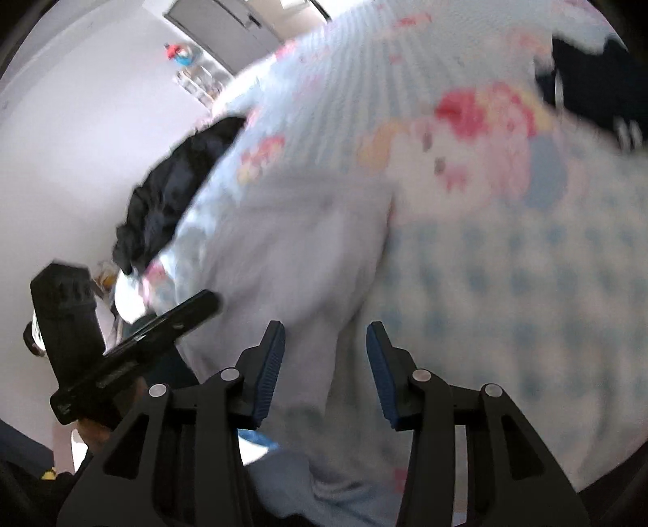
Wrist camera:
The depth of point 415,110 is 23 cm.
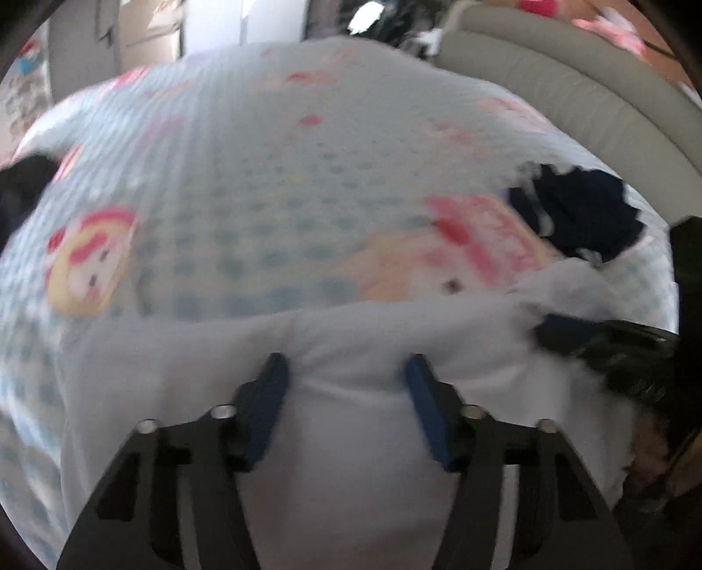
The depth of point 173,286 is 15 cm.
